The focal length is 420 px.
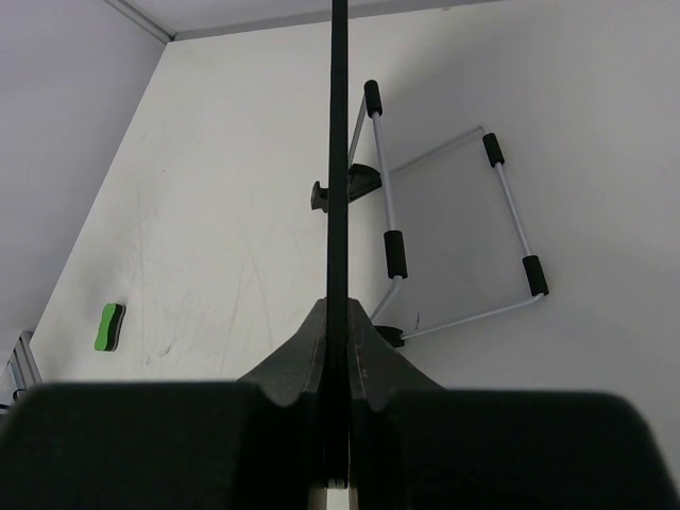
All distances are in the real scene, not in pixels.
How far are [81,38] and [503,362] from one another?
0.967 metres

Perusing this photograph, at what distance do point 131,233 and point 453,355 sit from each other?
0.607 meters

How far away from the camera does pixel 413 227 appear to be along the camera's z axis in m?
0.349

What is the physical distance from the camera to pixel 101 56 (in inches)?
33.21

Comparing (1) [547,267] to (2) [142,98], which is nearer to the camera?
(1) [547,267]

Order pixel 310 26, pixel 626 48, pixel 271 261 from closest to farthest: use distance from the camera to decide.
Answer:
pixel 626 48 → pixel 271 261 → pixel 310 26

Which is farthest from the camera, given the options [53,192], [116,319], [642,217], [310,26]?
[53,192]

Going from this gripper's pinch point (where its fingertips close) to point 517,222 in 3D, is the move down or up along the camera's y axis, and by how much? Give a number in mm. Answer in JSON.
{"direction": "up", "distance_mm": 45}

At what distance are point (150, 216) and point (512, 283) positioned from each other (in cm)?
58.5

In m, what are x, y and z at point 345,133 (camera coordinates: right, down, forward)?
(0.001, -0.037, 0.122)

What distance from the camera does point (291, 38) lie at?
56.5 centimetres

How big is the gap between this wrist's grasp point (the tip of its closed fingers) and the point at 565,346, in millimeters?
179

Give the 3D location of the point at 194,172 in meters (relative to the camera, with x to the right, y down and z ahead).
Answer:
(-0.220, -0.132, 0.621)

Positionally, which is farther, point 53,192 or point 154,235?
point 53,192

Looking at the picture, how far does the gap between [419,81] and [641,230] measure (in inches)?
9.35

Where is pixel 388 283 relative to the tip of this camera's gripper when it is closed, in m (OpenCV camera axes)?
(0.041, 0.001, 0.200)

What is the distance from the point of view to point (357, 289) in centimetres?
36.7

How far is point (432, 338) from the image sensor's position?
311 millimetres

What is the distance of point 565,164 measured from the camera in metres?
0.286

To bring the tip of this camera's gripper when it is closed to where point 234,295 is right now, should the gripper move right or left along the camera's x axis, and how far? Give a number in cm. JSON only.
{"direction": "left", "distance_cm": 12.1}

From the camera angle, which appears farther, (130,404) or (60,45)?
(60,45)

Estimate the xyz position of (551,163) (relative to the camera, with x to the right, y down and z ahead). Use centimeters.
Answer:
(15.0, -6.9, 29.2)

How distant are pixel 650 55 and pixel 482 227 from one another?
0.154 m

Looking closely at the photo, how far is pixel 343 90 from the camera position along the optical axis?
0.412 ft

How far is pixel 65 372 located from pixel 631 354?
81.0cm

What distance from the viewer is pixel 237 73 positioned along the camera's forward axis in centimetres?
63.1

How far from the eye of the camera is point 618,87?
0.280 m
